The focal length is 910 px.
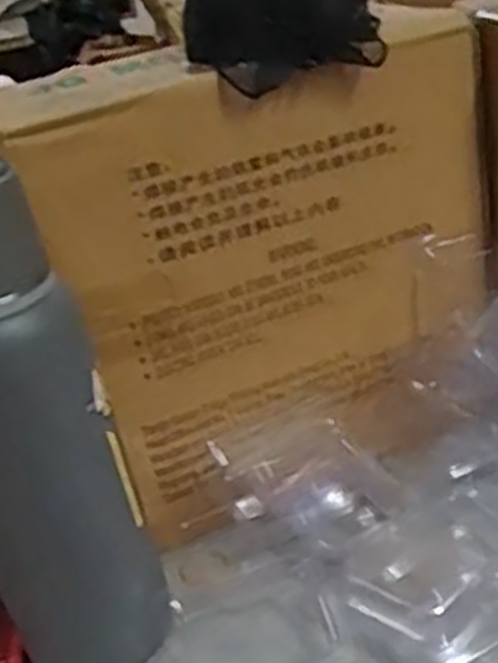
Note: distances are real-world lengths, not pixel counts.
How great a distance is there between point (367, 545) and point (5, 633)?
0.697 ft

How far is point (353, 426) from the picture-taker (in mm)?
615

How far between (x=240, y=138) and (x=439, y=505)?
0.246 meters

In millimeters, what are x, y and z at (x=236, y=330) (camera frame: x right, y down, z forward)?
(-6, 1, 558)

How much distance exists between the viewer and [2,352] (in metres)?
0.431

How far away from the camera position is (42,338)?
0.430 metres

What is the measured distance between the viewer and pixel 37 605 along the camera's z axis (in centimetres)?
58.7

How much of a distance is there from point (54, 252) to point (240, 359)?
0.432 ft

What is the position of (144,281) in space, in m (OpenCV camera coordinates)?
(-0.055, -0.026, 0.521)

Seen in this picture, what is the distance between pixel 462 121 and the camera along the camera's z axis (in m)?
0.570

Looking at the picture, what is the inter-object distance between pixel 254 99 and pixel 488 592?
29.7 centimetres

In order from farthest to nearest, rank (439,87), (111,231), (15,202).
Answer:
(439,87) > (111,231) > (15,202)

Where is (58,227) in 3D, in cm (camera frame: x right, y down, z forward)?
(-9.3, -5.1, 49.0)

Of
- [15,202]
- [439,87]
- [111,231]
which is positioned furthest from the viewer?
[439,87]

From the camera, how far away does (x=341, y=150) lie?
0.541 metres

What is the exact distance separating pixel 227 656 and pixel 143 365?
172mm

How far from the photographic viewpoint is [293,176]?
0.537 meters

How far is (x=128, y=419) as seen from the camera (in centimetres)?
55.0

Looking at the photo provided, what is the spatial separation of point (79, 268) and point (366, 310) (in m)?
0.186

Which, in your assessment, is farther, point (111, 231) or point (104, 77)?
point (104, 77)

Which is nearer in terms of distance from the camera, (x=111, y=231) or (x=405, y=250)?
(x=111, y=231)

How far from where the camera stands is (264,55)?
50.7 centimetres

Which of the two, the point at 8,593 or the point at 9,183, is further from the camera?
the point at 8,593
